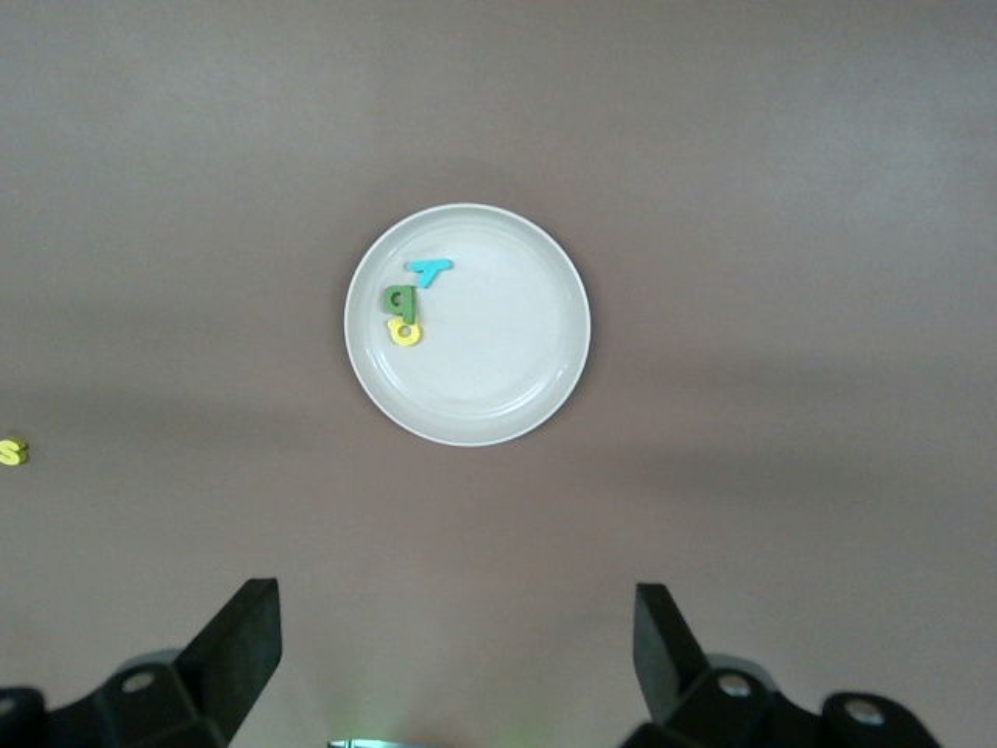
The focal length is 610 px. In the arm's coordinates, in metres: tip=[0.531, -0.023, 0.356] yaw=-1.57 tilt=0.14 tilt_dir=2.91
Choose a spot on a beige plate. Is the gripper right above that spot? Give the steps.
Beige plate: pixel (499, 342)
Where the gripper would land: (498, 343)
Offset right in the image ≈ 0.001 m
Offset up in the image ≈ 0.001 m
Image right, in the arm's axes = (cos(yaw), sin(yaw)) = (cos(-1.57), sin(-1.57)) = (0.001, -1.000)
Image up, in the arm's axes = (-sin(yaw), cos(yaw)) = (1.000, 0.001)
Move = offset right * image right + offset up * image up = 0.001 * (0.001, -1.000) + 0.001 * (1.000, 0.001) = (0.001, -0.001) m
Goal = tip + move = (0.531, -0.023) + (0.001, -0.001) = (0.532, -0.024) m
Length of the move = sqrt(0.001^2 + (-0.001)^2) = 0.001 m
Lined up (within 0.02 m)? 0.001 < 0.02, so yes
